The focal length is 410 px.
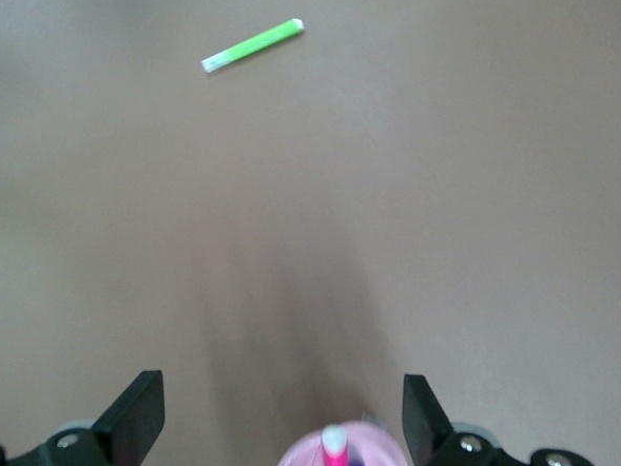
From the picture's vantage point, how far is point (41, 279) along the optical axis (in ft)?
1.535

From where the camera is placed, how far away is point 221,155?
1.532 ft

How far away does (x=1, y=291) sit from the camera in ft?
1.562

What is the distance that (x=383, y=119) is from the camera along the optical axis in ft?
1.423

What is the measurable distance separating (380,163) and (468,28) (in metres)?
0.189

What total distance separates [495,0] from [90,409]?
0.610m

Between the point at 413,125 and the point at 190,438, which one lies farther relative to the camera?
the point at 413,125

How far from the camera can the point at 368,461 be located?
25.8 cm

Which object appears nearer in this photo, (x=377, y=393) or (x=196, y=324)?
(x=377, y=393)

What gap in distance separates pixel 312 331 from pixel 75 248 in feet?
0.982

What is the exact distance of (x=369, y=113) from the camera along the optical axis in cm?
44.0

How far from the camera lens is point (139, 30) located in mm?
574

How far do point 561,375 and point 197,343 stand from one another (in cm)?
31.9

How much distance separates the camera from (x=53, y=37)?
0.614m

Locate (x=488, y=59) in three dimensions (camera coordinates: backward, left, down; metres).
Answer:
(-0.428, -0.189, -0.184)

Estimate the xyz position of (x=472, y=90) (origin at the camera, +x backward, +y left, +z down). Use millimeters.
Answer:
(-420, -169, -148)

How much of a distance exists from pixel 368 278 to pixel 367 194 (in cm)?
8.6

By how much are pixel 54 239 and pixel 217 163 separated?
8.58 inches

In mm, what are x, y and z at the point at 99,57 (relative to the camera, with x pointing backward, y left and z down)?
(-575, 298, -249)

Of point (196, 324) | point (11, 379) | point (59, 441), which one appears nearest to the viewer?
point (59, 441)

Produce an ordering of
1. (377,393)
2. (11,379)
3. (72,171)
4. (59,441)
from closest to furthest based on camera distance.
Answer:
1. (59,441)
2. (377,393)
3. (11,379)
4. (72,171)

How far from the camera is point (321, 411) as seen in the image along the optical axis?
13.81 inches

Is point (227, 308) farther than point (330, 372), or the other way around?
point (227, 308)
